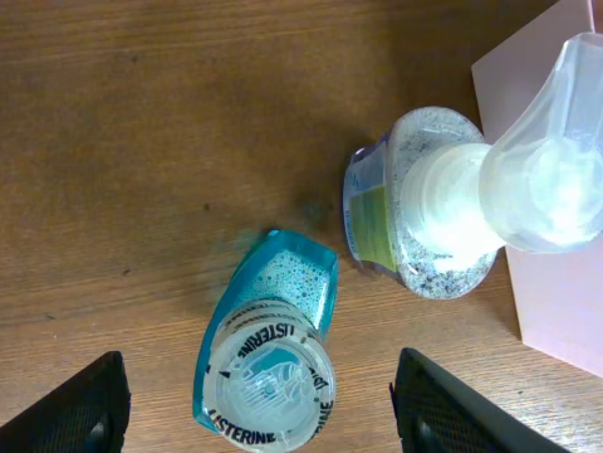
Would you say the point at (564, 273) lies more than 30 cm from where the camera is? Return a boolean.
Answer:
False
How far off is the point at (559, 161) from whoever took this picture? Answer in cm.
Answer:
About 10.7 cm
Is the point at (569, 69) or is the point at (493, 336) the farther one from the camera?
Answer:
The point at (493, 336)
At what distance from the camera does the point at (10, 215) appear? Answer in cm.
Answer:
About 25.0 cm
